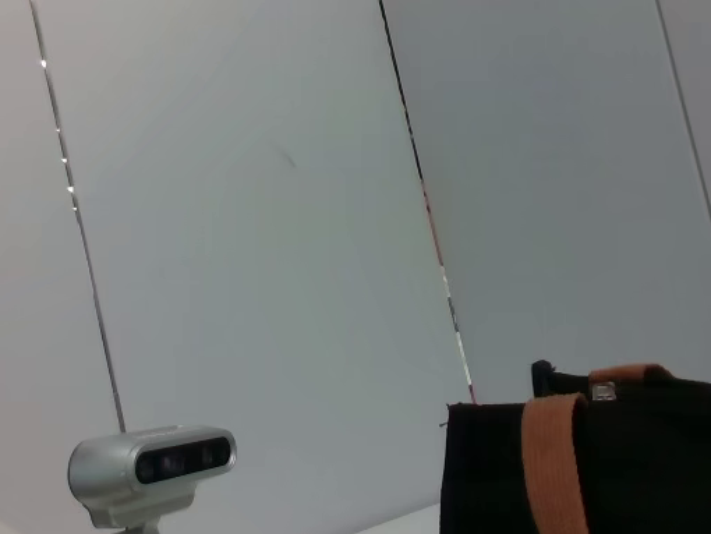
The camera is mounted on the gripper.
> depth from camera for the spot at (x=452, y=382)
Depth: 1022mm.
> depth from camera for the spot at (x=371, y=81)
Depth: 1019mm.
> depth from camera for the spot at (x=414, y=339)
Depth: 1010mm.
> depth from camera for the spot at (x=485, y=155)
Depth: 921mm.
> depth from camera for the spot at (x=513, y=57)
Depth: 862mm.
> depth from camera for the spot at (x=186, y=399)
Depth: 894mm.
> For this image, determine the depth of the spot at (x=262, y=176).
Maybe 954mm.
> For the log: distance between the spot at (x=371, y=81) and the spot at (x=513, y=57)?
Roughly 213mm.
